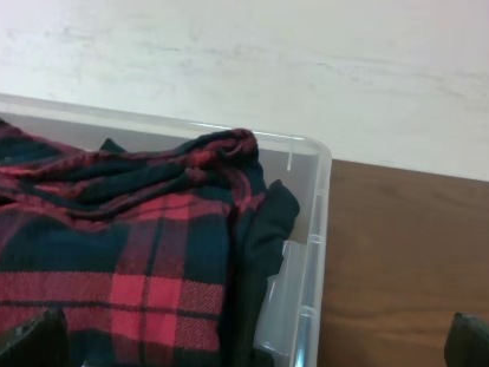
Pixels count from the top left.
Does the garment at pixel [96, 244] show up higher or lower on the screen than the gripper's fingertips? higher
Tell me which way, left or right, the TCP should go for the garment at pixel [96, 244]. left
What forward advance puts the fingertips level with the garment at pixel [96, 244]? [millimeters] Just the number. 77
